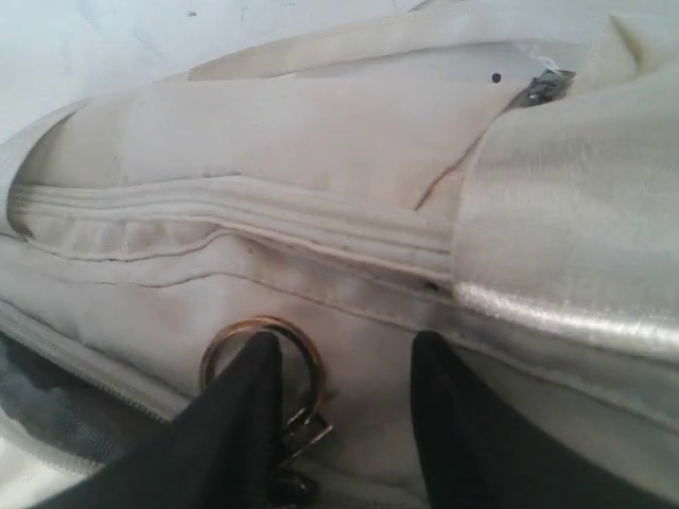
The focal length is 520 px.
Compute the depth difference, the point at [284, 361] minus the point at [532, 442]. 5.3 centimetres
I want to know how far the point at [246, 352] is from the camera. 10.4 centimetres
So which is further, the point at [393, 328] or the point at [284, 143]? The point at [284, 143]
